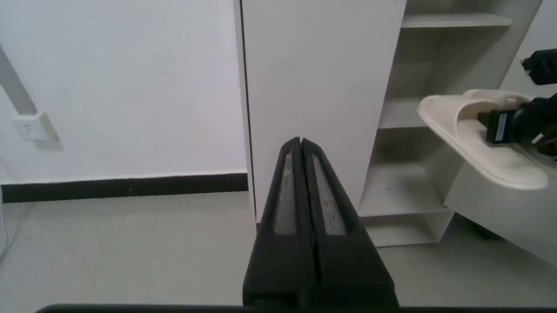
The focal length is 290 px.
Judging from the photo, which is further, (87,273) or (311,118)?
(87,273)

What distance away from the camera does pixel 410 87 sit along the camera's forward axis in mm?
753

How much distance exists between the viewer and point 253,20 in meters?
0.397

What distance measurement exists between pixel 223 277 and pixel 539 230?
661 millimetres

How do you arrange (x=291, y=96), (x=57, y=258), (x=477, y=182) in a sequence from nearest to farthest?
1. (x=291, y=96)
2. (x=477, y=182)
3. (x=57, y=258)

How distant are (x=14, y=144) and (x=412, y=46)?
3.498 ft

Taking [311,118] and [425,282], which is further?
[425,282]

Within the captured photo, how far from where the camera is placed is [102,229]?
2.550ft

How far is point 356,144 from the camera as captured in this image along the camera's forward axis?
54.0 centimetres

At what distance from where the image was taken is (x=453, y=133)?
0.386 meters

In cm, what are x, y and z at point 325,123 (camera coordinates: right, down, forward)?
(8.2, -6.2, 50.5)

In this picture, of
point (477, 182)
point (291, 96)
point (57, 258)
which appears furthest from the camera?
point (57, 258)

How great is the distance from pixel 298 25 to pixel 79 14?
516 mm

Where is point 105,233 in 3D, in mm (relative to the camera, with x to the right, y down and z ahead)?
(-471, 204, 769)

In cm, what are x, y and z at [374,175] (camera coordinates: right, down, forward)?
(25.7, 4.4, 76.2)

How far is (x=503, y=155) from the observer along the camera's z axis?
354 millimetres

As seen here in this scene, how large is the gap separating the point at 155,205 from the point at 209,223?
179 millimetres

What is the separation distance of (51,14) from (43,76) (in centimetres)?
14.9

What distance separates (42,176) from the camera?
81.5 cm

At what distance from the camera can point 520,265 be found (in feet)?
2.359

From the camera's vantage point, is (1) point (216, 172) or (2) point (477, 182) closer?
(2) point (477, 182)

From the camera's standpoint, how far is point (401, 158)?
2.633 ft

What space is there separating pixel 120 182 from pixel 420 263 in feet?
2.807
